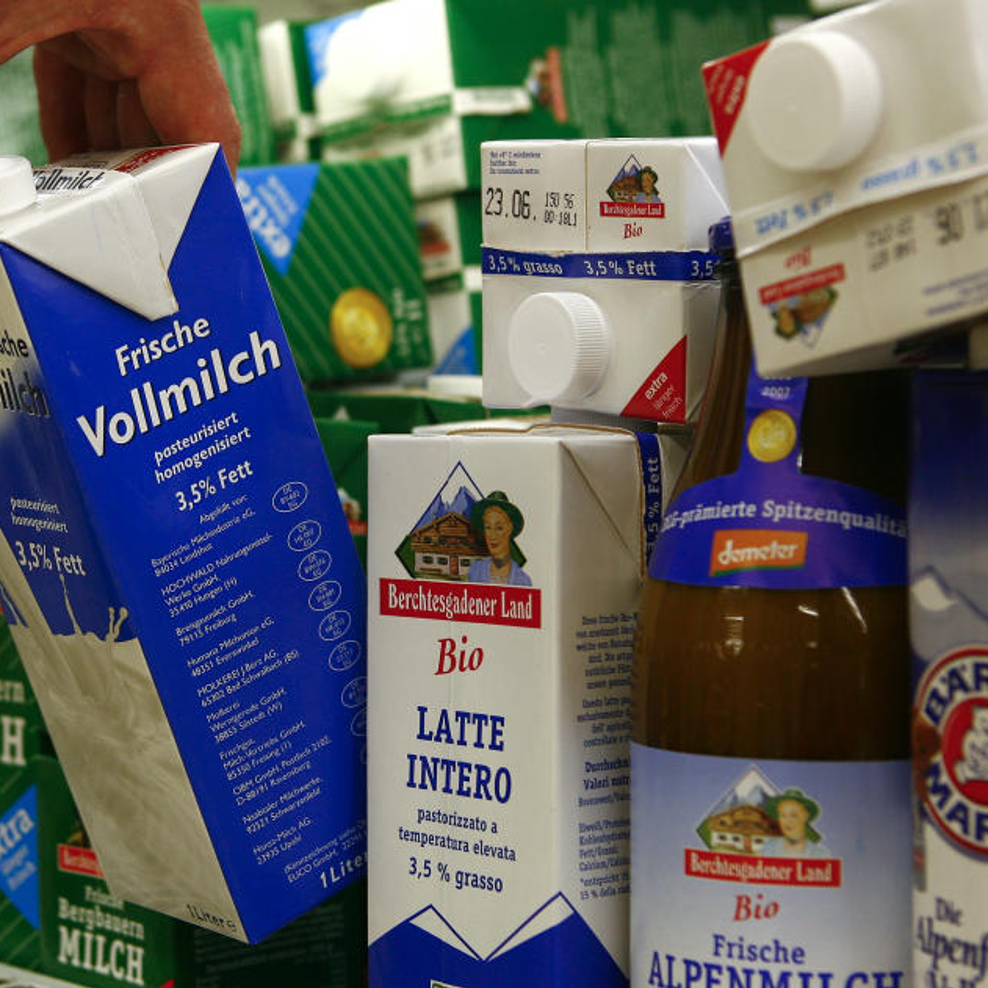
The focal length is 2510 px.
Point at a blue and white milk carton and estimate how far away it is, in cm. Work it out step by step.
Pixel: (154, 520)
Opposite edges: (47, 169), (273, 927)
Size in pixels = sqrt((273 - 47)**2 + (927 - 169)**2) = 791 px
Physical size ~ 23.2 cm
Distance from the camera = focal length * physical size / size in pixels = 2510 * 23.2 / 791 = 73.6 cm
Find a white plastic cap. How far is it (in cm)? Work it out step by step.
Pixel: (814, 100)
Opposite edges: (788, 169), (840, 33)
Size in pixels = sqrt((840 - 788)**2 + (169 - 33)**2) = 146 px
Physical size ~ 3.5 cm
Distance from the camera = focal length * physical size / size in pixels = 2510 * 3.5 / 146 = 60.2 cm
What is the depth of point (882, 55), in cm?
60.2
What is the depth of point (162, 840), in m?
0.77
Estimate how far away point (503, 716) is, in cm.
72.8
